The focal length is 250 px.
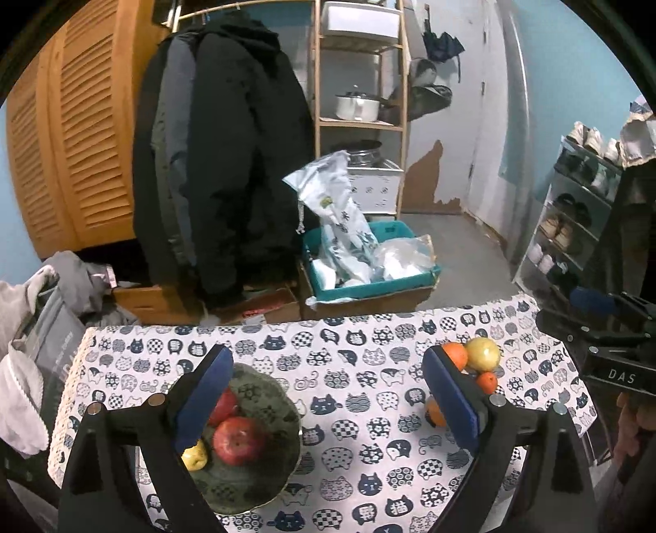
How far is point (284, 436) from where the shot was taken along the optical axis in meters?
0.313

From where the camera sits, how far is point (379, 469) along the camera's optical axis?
26.8 centimetres

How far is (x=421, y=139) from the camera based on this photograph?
1429mm

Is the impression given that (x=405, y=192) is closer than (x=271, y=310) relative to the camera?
No

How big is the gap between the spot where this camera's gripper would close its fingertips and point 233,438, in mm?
248

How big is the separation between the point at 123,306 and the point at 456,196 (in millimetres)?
2224

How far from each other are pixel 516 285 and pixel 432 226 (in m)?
0.726

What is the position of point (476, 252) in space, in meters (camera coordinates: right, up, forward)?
(0.957, 0.153, 1.399)

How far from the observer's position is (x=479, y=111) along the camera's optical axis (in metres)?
1.283

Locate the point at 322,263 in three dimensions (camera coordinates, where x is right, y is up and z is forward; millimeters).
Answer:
(-11, 36, 703)

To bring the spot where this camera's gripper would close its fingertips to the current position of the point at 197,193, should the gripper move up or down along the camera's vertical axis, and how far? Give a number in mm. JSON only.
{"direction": "up", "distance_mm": 216}

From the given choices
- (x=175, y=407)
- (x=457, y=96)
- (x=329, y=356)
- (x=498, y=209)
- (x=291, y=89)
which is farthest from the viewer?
(x=498, y=209)

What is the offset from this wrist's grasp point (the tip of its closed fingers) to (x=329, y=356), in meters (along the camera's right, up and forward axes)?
(0.006, -0.098, 0.275)

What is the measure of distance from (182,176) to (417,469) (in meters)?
0.712

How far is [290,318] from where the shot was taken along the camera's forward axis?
0.824m

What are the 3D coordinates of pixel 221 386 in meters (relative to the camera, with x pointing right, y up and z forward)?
(-0.046, -0.048, 0.096)

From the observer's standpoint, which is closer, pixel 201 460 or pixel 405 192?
pixel 201 460

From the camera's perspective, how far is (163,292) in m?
0.756

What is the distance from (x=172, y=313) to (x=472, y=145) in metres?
2.105

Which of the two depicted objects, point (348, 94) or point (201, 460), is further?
point (348, 94)

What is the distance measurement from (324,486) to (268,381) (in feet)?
0.592

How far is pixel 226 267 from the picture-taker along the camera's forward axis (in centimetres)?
60.8

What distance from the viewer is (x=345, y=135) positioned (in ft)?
3.032

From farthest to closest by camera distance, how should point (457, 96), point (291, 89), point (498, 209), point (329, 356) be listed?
point (498, 209)
point (457, 96)
point (291, 89)
point (329, 356)

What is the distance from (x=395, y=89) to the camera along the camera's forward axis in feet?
2.382

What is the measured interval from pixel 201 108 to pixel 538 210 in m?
1.689

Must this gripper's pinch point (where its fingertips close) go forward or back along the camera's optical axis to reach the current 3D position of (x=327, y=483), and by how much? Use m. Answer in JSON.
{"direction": "forward", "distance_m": 0.115}
